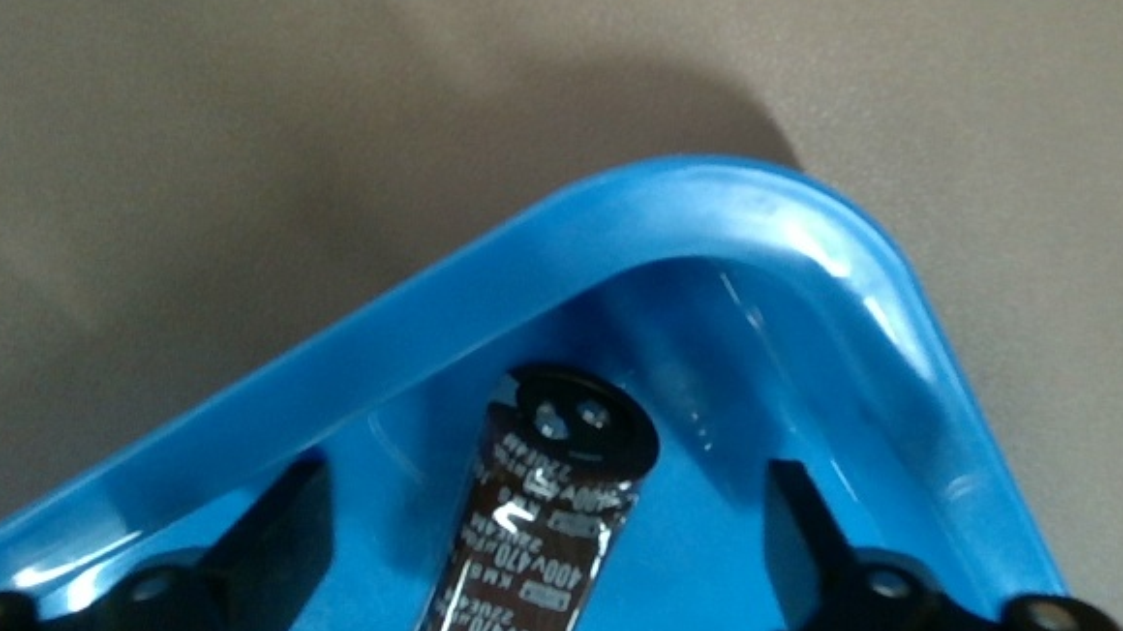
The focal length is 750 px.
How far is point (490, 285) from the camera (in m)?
0.098
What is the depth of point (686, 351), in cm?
13.9
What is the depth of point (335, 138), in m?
0.122
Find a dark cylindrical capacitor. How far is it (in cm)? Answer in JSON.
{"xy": [566, 444], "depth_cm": 12.0}
